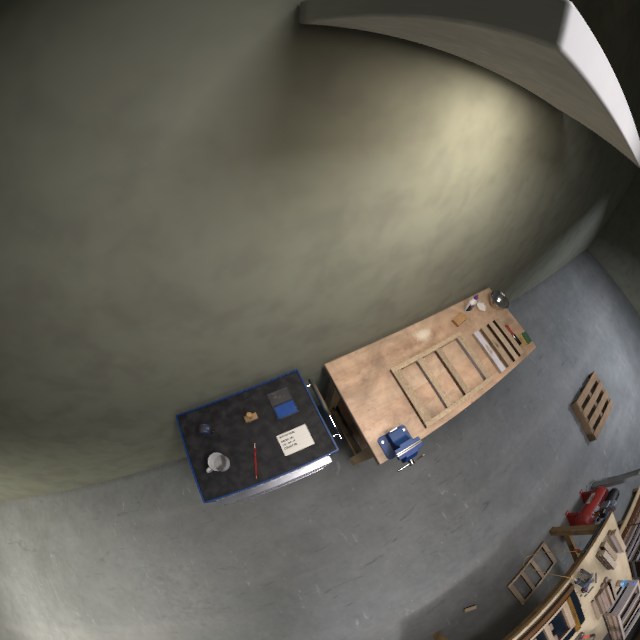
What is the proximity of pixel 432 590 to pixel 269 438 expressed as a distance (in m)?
1.992

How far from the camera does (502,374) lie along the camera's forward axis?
4.960 ft

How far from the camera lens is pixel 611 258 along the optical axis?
12.245ft

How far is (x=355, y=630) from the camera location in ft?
3.741

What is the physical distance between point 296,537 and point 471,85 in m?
2.622

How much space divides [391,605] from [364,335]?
217.3 centimetres

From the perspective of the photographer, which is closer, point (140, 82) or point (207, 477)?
point (140, 82)

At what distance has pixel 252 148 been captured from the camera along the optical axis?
1.542 feet

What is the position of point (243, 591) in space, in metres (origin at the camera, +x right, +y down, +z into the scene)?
(-0.579, 2.056, 1.315)

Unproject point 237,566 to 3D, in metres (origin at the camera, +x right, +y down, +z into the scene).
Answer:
(-0.624, 1.866, 1.440)

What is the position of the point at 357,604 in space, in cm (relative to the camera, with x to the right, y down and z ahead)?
(28.6, 216.9, 129.4)

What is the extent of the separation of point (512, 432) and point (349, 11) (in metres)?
3.067

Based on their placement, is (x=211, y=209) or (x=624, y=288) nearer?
(x=211, y=209)

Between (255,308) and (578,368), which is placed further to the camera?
(578,368)

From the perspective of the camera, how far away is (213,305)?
778 millimetres

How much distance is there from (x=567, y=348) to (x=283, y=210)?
4079 mm

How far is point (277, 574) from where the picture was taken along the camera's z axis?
1433mm

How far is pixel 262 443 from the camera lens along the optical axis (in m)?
1.176

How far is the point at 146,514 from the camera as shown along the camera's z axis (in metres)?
1.565

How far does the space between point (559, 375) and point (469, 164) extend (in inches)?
126.67

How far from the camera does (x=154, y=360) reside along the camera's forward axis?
2.728ft

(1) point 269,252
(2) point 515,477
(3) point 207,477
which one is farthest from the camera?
(2) point 515,477

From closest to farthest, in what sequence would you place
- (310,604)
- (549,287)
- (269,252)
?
(269,252) → (310,604) → (549,287)
